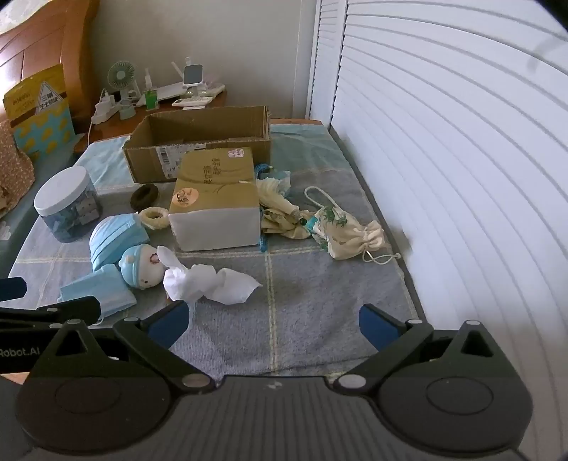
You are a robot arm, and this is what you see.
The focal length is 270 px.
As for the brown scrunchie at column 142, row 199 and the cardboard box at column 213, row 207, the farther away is the brown scrunchie.
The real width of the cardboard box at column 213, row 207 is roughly 9.2 centimeters.
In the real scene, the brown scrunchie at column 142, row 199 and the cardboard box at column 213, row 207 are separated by 16.1 centimeters, point to point.
